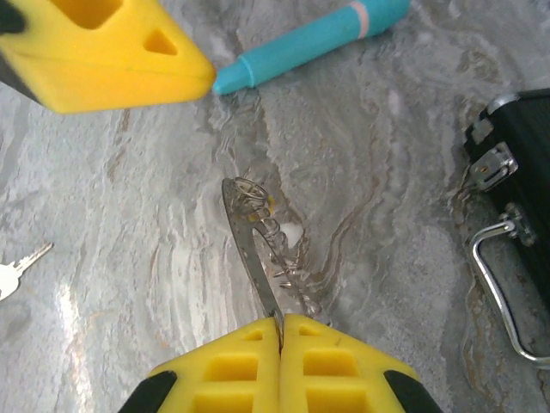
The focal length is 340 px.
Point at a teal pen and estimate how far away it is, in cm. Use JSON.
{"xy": [308, 43], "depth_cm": 33.4}
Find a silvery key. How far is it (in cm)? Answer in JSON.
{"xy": [16, 274], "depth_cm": 25.3}
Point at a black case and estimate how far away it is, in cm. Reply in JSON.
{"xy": [516, 163], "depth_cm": 25.4}
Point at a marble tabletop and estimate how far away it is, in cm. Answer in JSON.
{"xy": [129, 215], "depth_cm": 27.9}
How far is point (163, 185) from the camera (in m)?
0.29
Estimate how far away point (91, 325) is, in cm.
24.2
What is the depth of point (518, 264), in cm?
27.3
